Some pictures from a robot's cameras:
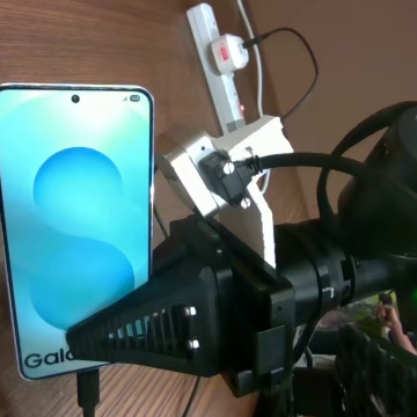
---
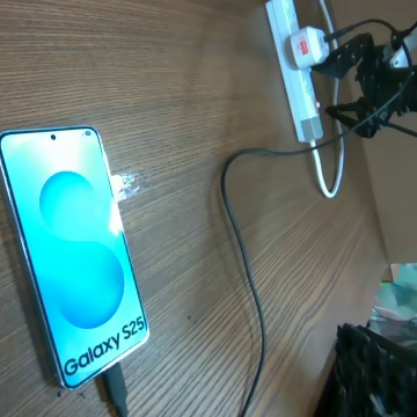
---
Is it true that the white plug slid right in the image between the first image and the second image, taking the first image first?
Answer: yes
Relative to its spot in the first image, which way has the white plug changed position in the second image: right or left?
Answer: right
